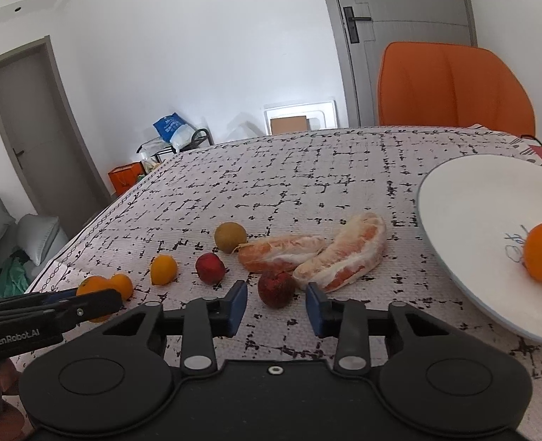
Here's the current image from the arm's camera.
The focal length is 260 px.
farther of point (160, 18) and point (481, 157) ... point (160, 18)
the white plate at (473, 217) depth from viewpoint ... 17 cm
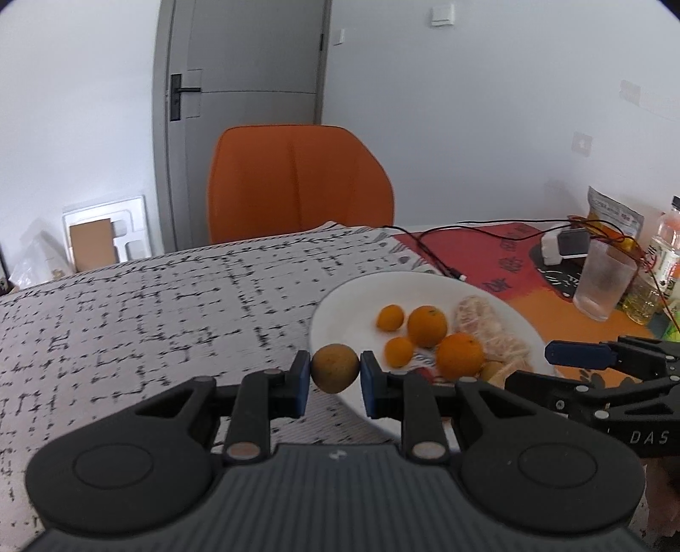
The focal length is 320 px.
farther of the white plate at (344, 297) and the small brownish-green round fruit at (335, 367) ... the white plate
the orange chair at (298, 183) depth from viewpoint ... 73 cm
